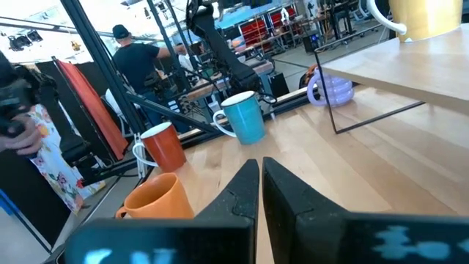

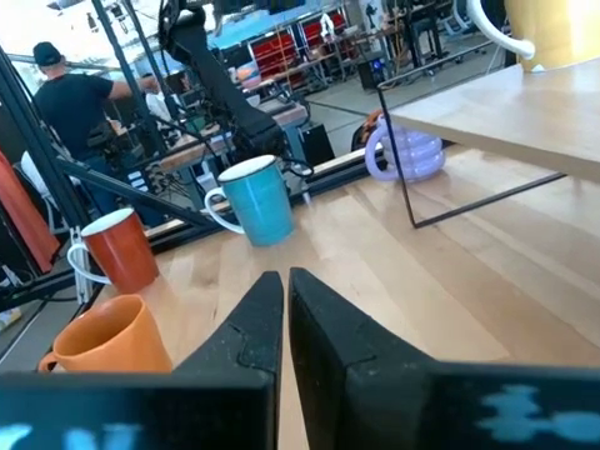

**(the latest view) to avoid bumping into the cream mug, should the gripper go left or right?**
left

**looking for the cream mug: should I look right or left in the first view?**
right

